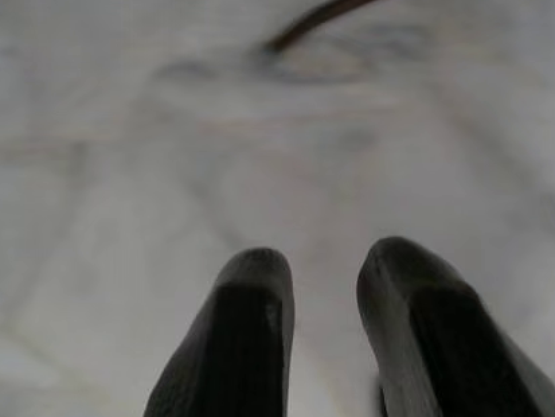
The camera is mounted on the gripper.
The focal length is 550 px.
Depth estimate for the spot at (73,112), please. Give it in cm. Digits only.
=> 83.9
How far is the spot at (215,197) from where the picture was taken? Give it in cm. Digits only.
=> 80.7
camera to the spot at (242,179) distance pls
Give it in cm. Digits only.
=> 80.7
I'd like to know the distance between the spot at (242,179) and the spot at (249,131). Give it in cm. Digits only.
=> 7.3
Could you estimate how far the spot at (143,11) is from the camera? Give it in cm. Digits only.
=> 84.8
